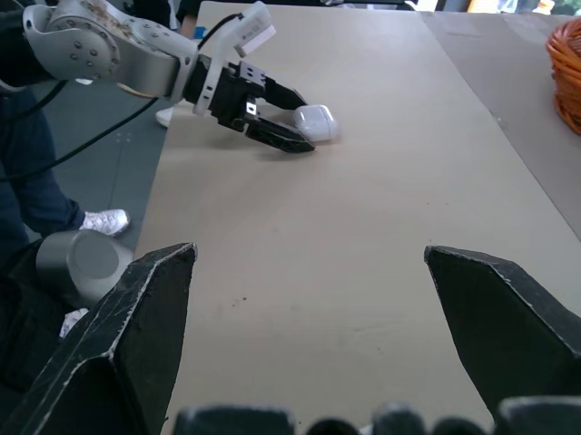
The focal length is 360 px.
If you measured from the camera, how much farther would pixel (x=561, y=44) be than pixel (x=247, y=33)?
The offset in depth of pixel (x=561, y=44) relative to pixel (x=247, y=33) is 9.1 centimeters.

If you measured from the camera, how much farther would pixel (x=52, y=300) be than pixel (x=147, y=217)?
The offset in depth of pixel (x=52, y=300) relative to pixel (x=147, y=217) is 9.6 centimeters.

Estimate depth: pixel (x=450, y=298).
The distance from the camera to pixel (x=450, y=298) is 9.1 centimeters.

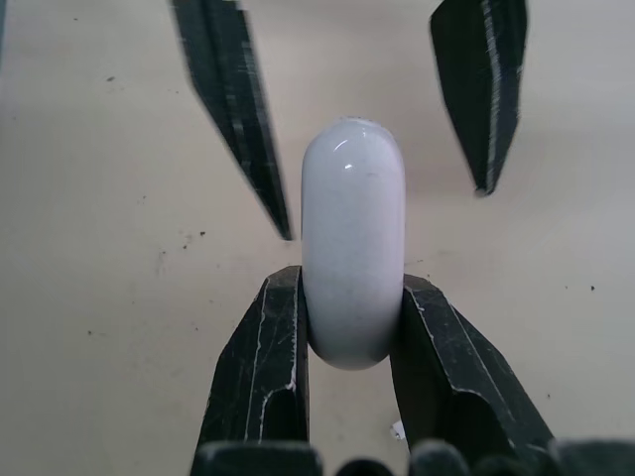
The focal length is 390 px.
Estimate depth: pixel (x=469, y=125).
The distance from the camera to pixel (x=469, y=125) is 10.1 centimeters.

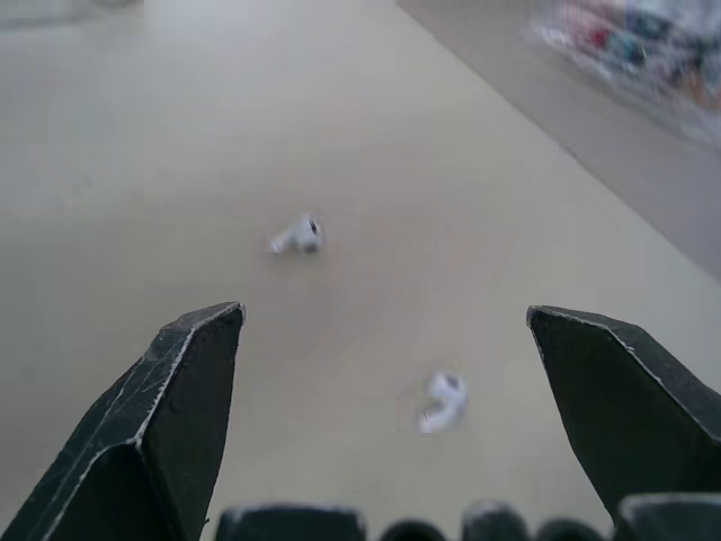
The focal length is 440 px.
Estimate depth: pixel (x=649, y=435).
The distance from the camera to pixel (x=649, y=435) is 6.6 centimeters.

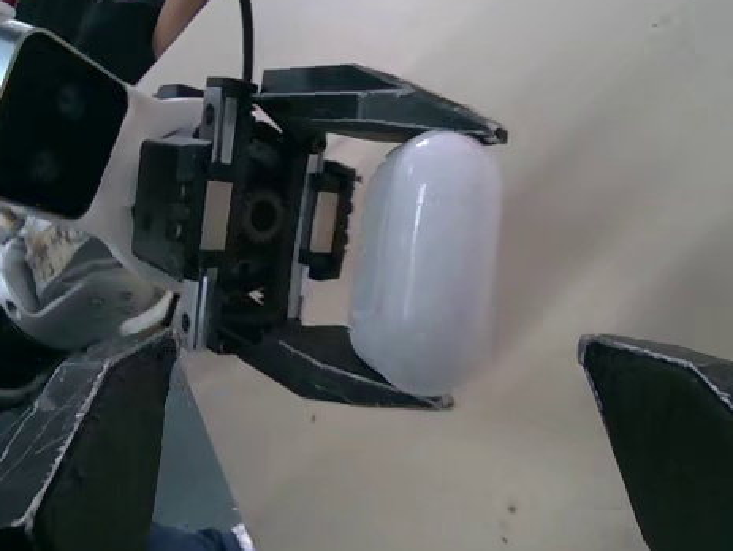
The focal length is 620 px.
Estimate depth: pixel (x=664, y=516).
The distance from the camera to pixel (x=664, y=516) is 8.2 centimeters.

